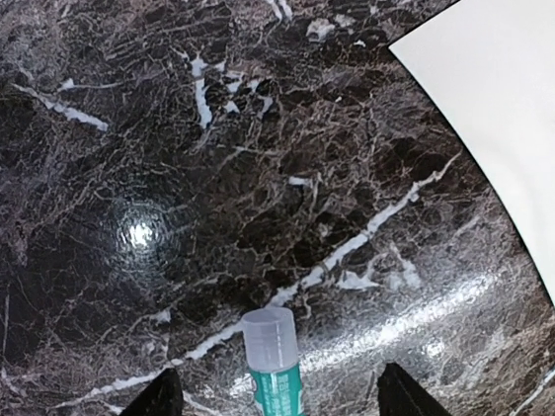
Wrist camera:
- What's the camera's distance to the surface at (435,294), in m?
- Maybe 0.159 m.
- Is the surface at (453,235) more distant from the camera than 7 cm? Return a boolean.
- True
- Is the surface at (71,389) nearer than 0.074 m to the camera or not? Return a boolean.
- False
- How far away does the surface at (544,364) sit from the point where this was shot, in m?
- Somewhere near 0.158 m.
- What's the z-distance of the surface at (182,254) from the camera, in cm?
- 15.8 cm.
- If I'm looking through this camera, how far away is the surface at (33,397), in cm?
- Roughly 15.6 cm.
